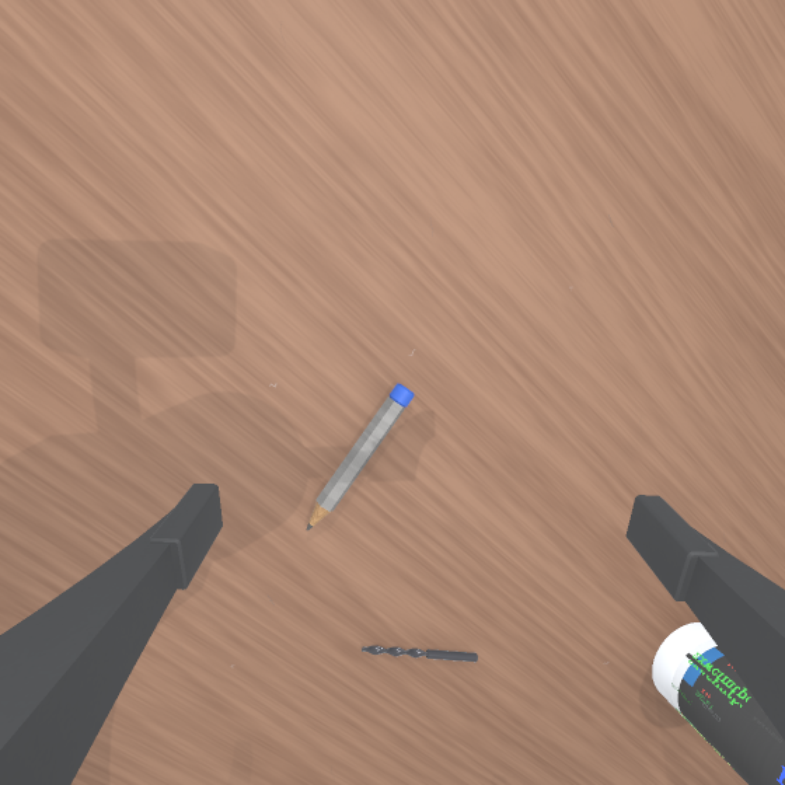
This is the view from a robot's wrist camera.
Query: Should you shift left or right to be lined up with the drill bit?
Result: right
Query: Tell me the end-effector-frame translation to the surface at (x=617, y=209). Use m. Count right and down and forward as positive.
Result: [+0.108, -0.078, +0.153]
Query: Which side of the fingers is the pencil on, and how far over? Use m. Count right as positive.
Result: -0.024
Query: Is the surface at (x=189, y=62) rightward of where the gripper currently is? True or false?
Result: false
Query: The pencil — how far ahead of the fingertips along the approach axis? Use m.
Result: 0.095
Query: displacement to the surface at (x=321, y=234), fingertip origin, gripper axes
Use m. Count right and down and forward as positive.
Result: [-0.041, -0.066, +0.121]
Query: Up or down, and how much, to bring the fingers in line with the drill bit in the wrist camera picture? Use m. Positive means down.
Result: +0.151
